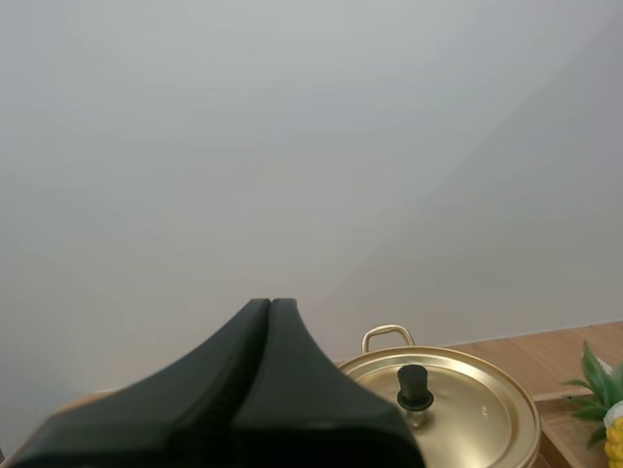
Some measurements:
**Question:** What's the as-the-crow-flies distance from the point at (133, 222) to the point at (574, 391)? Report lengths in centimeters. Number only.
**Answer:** 51

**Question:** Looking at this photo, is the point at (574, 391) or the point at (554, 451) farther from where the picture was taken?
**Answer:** point at (574, 391)

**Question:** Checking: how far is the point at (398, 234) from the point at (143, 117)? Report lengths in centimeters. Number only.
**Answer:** 33

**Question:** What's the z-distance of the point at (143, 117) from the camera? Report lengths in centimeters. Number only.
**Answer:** 44

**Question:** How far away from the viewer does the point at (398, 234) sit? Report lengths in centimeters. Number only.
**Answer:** 48

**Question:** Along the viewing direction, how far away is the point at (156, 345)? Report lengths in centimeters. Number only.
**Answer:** 50

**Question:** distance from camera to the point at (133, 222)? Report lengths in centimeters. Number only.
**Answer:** 47

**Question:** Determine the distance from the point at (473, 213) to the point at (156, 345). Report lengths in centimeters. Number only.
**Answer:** 45

